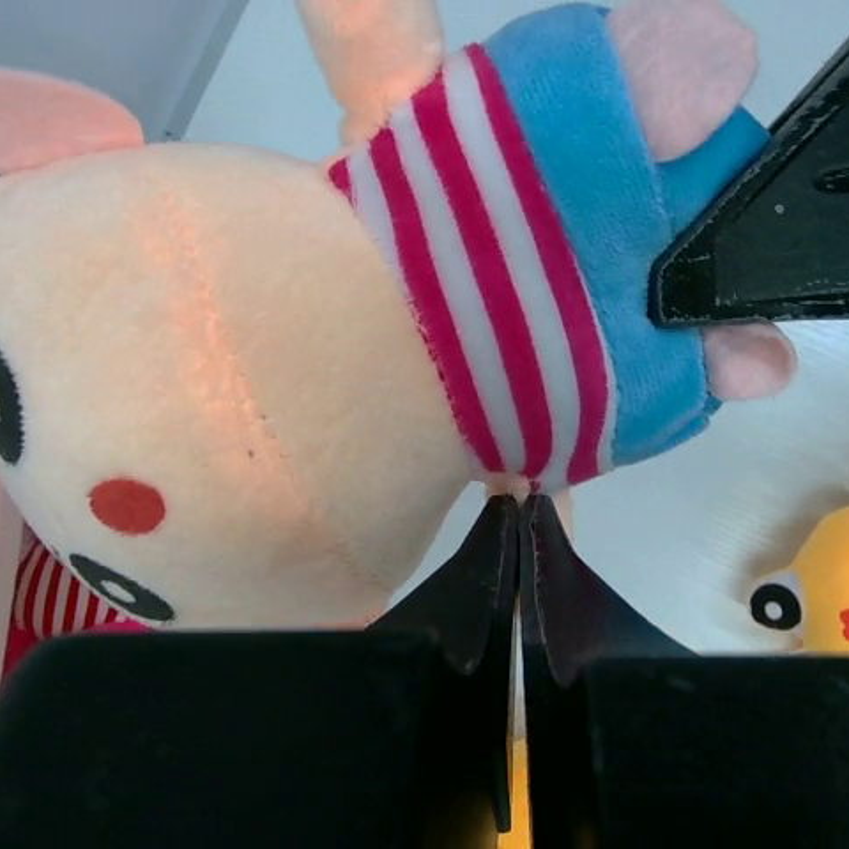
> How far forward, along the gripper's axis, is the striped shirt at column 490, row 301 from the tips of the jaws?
1.5 centimeters.
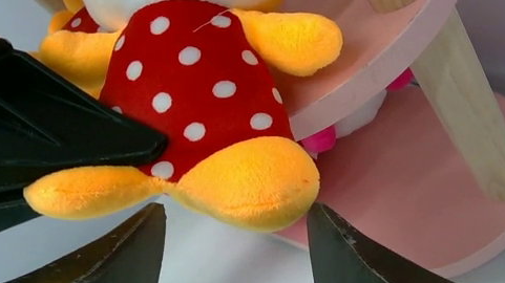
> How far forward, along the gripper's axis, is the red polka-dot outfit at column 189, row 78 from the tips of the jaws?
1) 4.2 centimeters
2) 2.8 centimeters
1) 4.2 centimeters
